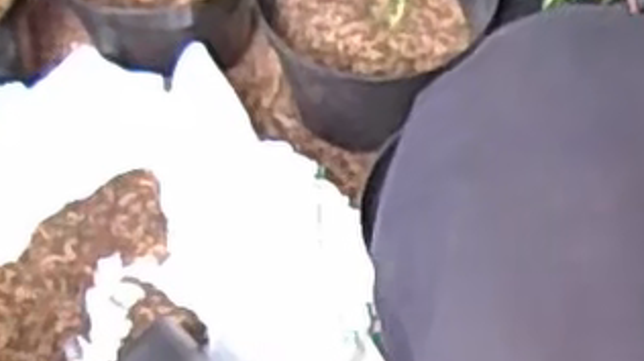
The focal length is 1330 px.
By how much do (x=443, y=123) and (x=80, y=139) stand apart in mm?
566

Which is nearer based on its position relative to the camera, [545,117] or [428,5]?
[545,117]

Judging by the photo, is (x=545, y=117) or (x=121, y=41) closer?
(x=545, y=117)

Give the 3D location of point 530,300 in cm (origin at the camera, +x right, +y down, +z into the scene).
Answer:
(6.4, 3.7, 40.3)

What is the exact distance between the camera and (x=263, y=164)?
952mm

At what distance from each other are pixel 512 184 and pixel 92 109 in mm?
599

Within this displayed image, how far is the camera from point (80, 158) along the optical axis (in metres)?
0.97

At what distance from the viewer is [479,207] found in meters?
0.42

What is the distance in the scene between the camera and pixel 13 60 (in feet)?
3.23

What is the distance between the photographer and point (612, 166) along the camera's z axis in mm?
415

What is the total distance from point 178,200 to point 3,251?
129mm

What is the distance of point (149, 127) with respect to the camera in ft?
3.19

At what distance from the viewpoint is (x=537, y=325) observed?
401 millimetres

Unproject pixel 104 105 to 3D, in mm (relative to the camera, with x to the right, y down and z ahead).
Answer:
(-157, -54, 970)

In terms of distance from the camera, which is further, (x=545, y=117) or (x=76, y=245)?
(x=76, y=245)

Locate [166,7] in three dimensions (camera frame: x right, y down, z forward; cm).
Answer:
(-11.1, -12.3, 96.2)

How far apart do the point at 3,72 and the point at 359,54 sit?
0.857 feet

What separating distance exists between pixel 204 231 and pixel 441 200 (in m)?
0.53

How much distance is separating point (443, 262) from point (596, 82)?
7.5 centimetres

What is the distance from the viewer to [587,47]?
0.43 meters

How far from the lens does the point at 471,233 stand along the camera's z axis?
42.0 centimetres
